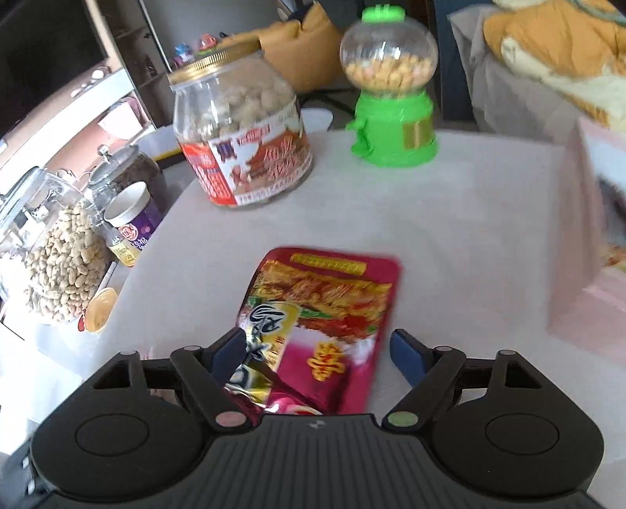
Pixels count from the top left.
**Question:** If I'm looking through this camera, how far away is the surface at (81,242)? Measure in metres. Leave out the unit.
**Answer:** 0.394

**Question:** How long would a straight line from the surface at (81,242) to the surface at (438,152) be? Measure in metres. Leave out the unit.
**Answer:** 0.560

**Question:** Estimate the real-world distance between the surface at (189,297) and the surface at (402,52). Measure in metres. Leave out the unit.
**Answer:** 0.263

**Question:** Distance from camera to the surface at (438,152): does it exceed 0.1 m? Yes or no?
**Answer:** Yes

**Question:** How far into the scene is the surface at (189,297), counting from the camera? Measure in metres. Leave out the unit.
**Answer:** 0.214

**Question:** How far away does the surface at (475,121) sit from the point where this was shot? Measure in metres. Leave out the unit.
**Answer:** 1.203

